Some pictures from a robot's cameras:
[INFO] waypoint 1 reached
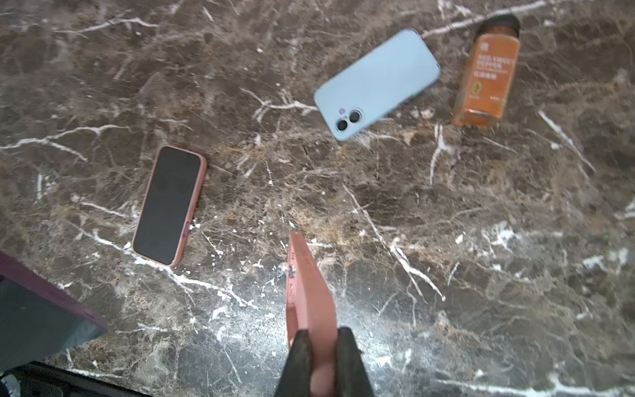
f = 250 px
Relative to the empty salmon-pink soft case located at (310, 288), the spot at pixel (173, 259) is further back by 237 mm.
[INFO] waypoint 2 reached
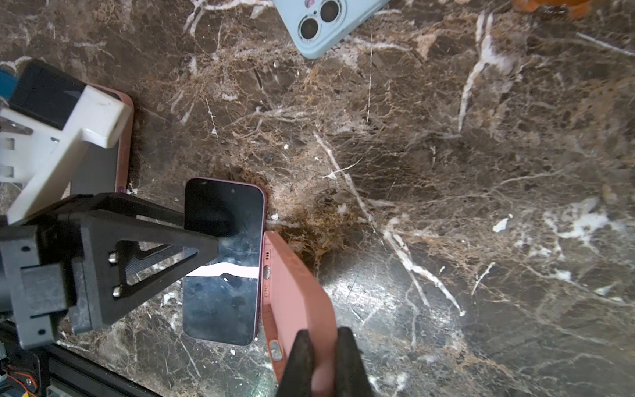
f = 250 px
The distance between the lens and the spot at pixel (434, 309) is 186 mm.
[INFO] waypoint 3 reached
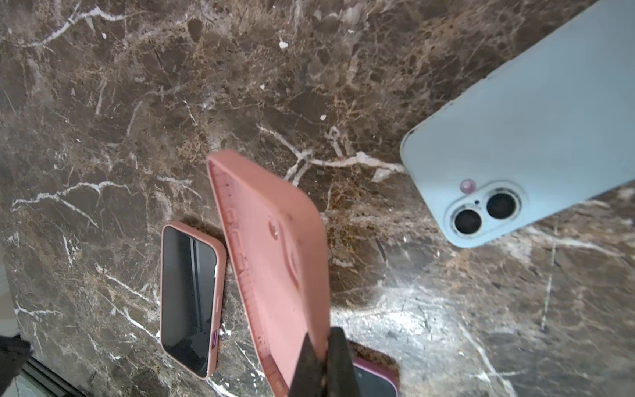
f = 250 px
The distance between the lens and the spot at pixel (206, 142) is 221 mm.
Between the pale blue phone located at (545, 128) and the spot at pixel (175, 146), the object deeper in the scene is the spot at pixel (175, 146).
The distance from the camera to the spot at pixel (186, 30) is 212 mm.
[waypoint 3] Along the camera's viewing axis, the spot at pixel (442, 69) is 141 mm out.
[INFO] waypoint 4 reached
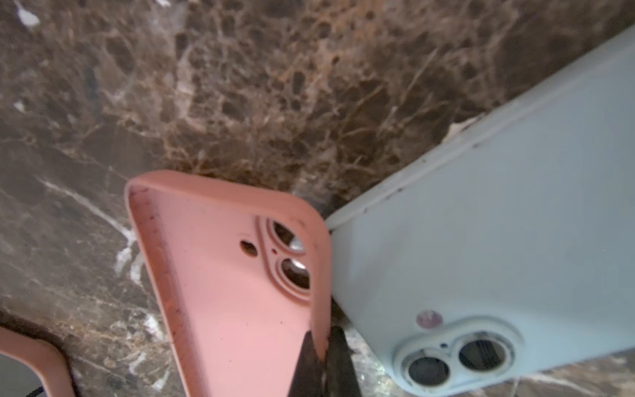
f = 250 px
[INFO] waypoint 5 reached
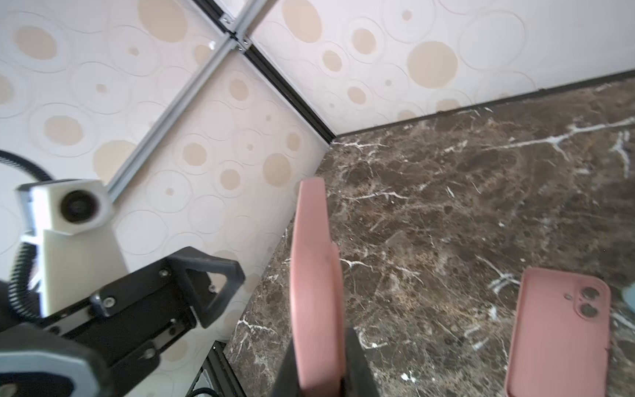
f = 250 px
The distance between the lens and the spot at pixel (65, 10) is 540 mm.
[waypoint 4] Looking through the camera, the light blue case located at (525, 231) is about 60 mm away.
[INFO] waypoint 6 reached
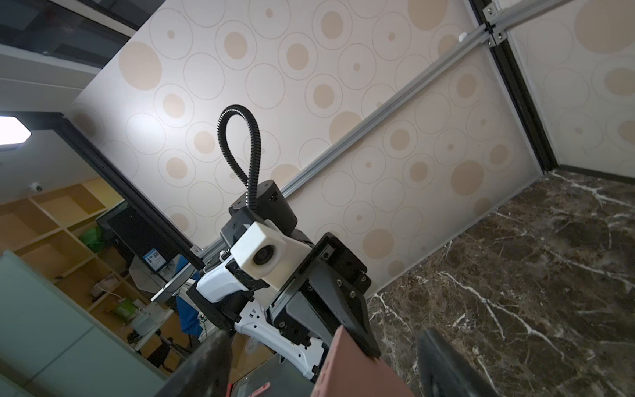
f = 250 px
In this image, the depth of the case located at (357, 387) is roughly 120 mm.
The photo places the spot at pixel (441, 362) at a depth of 72 mm.
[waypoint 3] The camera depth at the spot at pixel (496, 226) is 131 mm.
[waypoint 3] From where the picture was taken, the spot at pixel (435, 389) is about 171 mm away.
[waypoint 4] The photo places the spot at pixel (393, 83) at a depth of 66 mm.
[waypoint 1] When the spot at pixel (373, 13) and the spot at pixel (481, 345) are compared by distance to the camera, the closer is the spot at pixel (481, 345).
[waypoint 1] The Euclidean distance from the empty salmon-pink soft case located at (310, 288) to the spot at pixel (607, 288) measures 350 mm.
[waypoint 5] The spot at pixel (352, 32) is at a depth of 559 mm.
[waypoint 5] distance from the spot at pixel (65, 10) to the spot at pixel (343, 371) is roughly 826 mm
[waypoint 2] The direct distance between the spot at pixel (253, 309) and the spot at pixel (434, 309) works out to 156 mm.
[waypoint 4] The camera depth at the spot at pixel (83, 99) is 88 mm.
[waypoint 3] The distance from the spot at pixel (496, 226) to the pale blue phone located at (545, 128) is 50 mm.
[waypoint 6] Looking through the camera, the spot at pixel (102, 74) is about 654 mm away.
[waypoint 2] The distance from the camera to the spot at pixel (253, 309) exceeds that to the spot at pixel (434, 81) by 58 mm.
